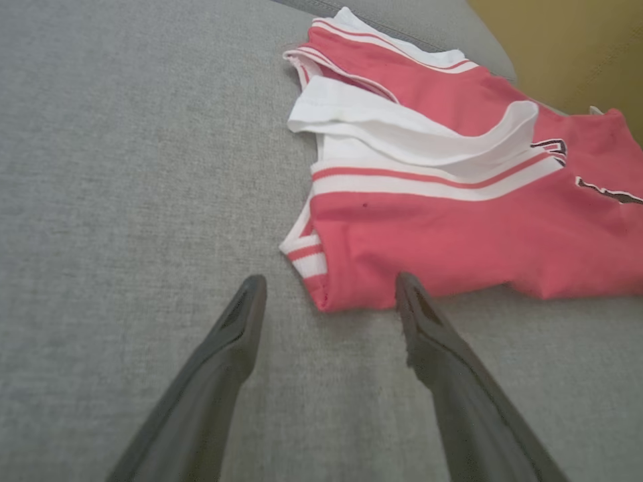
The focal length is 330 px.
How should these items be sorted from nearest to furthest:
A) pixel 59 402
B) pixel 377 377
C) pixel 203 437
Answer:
1. pixel 203 437
2. pixel 59 402
3. pixel 377 377

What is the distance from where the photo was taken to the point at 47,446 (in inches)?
2.94

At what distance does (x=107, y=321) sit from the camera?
0.305 ft

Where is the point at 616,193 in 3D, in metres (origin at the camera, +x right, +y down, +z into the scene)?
(0.233, -0.038, 0.247)

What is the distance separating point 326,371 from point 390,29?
518 mm

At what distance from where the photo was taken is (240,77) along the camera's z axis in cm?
17.7

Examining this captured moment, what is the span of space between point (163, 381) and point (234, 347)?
3.2 cm

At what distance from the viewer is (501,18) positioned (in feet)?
2.315

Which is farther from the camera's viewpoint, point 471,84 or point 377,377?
point 471,84

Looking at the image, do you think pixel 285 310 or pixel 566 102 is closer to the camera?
pixel 285 310

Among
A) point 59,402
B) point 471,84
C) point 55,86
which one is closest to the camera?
point 59,402

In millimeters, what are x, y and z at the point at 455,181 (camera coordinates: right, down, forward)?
(68, -30, 165)

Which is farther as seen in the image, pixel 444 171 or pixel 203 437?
pixel 444 171

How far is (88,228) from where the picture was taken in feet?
0.345

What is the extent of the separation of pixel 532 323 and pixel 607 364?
51mm

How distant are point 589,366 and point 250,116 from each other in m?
0.205

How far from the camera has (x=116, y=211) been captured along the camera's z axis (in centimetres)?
11.1

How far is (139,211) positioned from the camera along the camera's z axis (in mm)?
114

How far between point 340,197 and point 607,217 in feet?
0.609

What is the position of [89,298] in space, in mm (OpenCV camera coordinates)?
(-68, 17, 95)

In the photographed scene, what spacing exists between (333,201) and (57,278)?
93mm

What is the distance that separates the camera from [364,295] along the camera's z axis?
0.116 m

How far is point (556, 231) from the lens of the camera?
16.7cm
